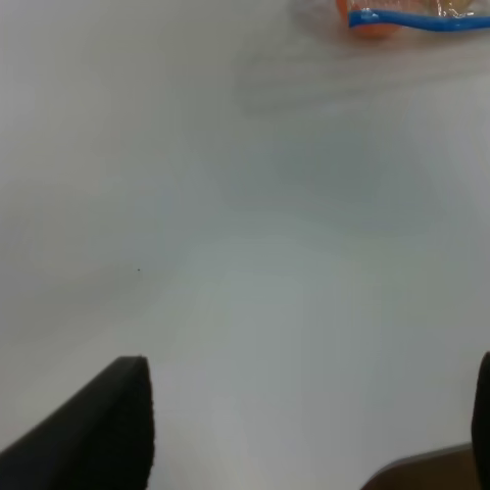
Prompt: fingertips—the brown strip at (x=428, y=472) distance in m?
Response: 0.248

